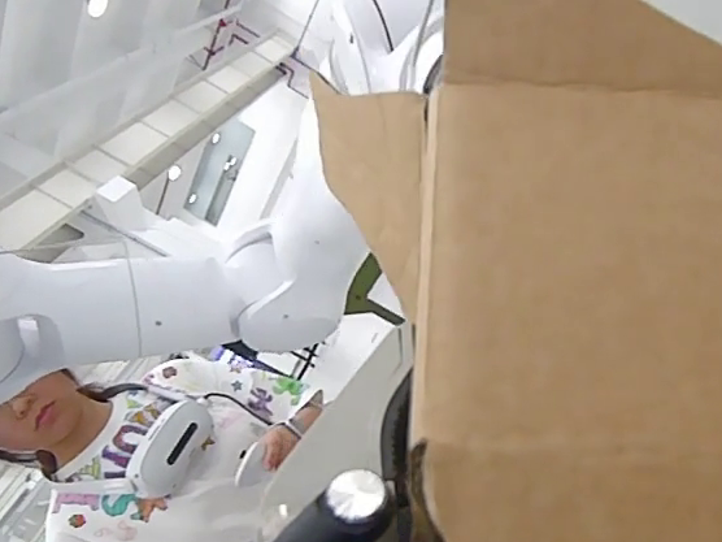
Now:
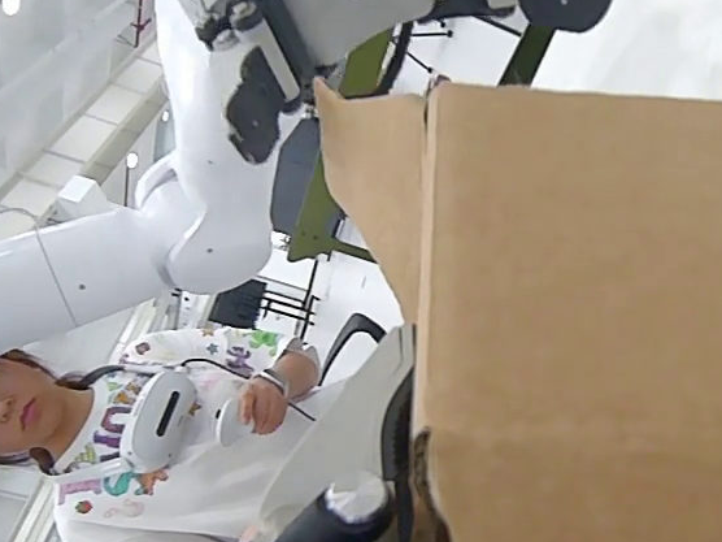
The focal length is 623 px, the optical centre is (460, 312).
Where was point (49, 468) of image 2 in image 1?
[52, 474]
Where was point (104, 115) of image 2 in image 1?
[158, 125]
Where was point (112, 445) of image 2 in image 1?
[119, 463]
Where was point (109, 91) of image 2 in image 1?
[168, 105]
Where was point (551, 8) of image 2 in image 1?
out of view
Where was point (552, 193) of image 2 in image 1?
moved
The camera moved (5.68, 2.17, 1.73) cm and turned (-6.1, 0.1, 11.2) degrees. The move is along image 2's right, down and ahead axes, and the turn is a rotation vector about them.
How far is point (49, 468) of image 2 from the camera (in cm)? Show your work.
Same point in image 1: (52, 474)
Lens distortion: too large to triangulate
Depth by eye ≈ 89.9 cm
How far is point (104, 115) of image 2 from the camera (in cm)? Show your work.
Same point in image 1: (158, 125)
Lens distortion: too large to triangulate
Depth by eye ≈ 585.7 cm
